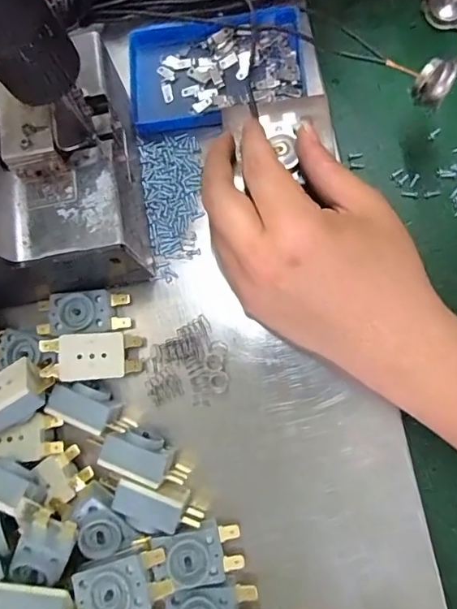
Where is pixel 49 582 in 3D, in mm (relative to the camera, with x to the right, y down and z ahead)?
(-90, 138, 239)

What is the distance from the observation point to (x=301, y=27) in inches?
12.02

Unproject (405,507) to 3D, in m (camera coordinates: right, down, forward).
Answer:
(0.095, 0.110, 0.277)

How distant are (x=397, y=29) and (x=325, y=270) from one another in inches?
8.92

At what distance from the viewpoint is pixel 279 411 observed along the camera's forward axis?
28.5cm

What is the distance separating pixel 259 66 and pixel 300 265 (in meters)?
0.163

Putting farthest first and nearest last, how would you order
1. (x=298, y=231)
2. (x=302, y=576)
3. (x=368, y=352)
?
(x=302, y=576) > (x=368, y=352) > (x=298, y=231)

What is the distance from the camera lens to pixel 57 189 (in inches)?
8.85

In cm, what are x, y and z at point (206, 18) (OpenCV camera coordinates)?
(-1.5, -19.5, 30.7)

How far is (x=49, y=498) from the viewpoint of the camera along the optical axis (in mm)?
262

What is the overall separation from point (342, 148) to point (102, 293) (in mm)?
189

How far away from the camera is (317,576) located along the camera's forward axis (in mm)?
272

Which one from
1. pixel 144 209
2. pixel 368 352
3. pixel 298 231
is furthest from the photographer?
pixel 144 209

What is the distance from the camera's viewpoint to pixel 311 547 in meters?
0.274

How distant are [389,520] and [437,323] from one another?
118mm

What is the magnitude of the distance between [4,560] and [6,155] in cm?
20.4

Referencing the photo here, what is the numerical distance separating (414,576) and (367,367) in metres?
0.119

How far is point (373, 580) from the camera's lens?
272 millimetres

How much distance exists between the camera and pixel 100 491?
26.5 cm

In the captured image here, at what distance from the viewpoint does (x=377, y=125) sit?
0.328 metres

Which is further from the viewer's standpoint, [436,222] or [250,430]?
[436,222]

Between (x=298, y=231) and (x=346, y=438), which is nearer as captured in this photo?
(x=298, y=231)

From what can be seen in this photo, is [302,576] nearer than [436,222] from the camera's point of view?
Yes
